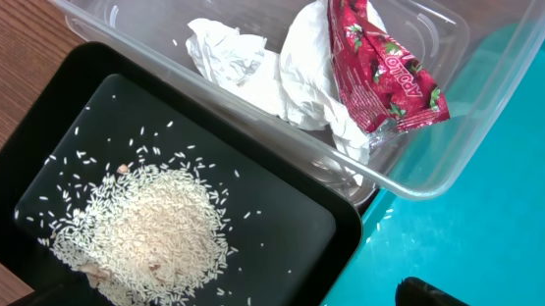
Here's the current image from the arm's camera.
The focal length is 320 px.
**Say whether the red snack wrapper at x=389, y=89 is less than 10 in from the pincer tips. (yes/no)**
yes

